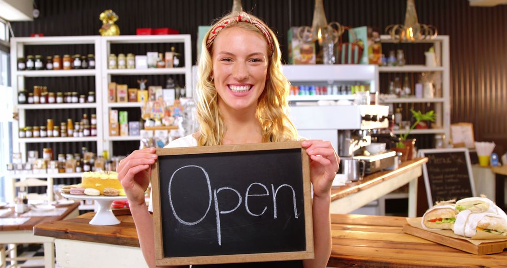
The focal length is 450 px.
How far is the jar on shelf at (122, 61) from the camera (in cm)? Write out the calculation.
Endpoints: (121, 53), (122, 68)
Physical size ~ 18.4 cm
Size in the image = sqrt((122 - 121)**2 + (68 - 53)**2) = 15 px
Distance = focal length * physical size / size in the image = 450 * 18.4 / 15 = 552.0 cm
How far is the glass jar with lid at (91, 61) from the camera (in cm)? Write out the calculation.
Endpoints: (90, 54), (91, 68)
Physical size ~ 17.6 cm
Size in the image = sqrt((91 - 90)**2 + (68 - 54)**2) = 14 px
Distance = focal length * physical size / size in the image = 450 * 17.6 / 14 = 565.7 cm
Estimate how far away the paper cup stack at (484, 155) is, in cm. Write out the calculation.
Endpoints: (484, 141), (484, 167)
Physical size ~ 32.6 cm
Size in the image = 167 - 141 = 26 px
Distance = focal length * physical size / size in the image = 450 * 32.6 / 26 = 564.2 cm
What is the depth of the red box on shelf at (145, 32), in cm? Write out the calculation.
Endpoints: (135, 31), (152, 31)
Physical size ~ 20.4 cm
Size in the image = 152 - 135 = 17 px
Distance = focal length * physical size / size in the image = 450 * 20.4 / 17 = 540.0 cm
